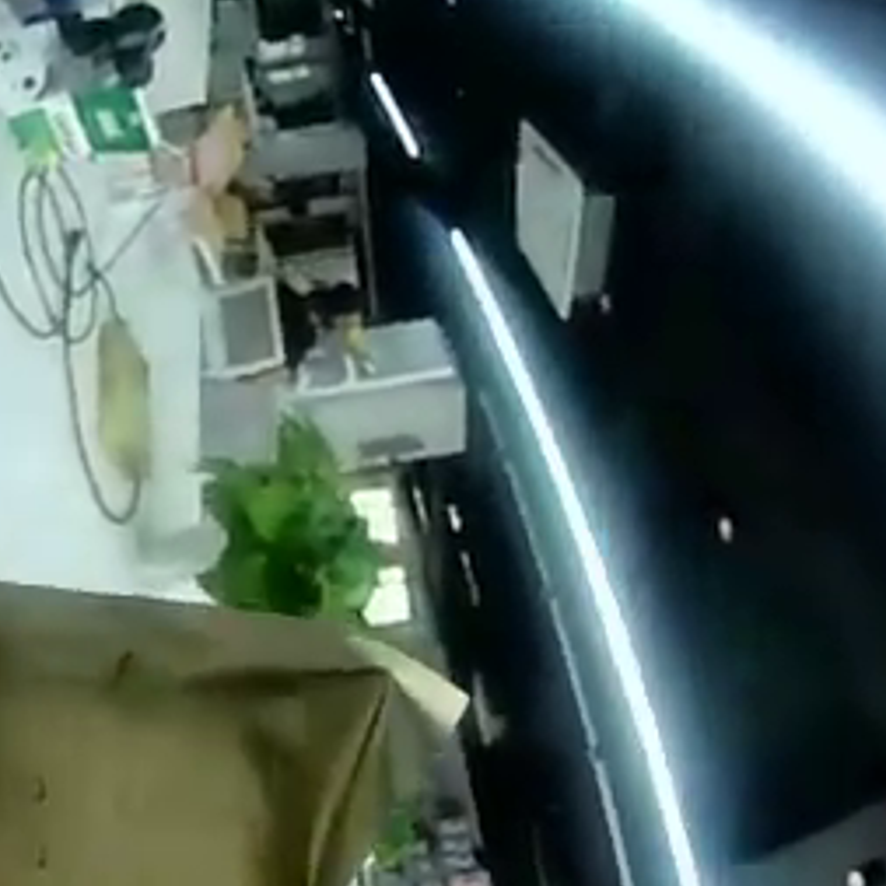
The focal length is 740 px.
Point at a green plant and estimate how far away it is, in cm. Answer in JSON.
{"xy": [295, 544], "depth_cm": 84.7}
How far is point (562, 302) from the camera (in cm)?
386.7
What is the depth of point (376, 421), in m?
5.51
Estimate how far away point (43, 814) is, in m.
0.13
